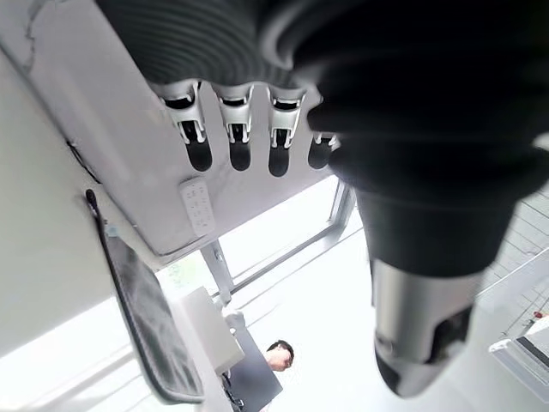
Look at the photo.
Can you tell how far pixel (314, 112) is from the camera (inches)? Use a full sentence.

The camera is separated from pixel (314, 112) by 2.6 inches.

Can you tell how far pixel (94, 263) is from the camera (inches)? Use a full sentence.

The camera is separated from pixel (94, 263) by 10.1 inches.

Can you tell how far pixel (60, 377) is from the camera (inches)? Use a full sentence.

The camera is separated from pixel (60, 377) by 5.0 inches.

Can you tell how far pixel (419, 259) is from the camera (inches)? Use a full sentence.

The camera is separated from pixel (419, 259) by 2.5 inches.

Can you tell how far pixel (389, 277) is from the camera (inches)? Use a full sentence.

The camera is separated from pixel (389, 277) by 2.8 inches.

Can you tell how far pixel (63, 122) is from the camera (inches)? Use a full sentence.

The camera is separated from pixel (63, 122) by 19.2 inches.

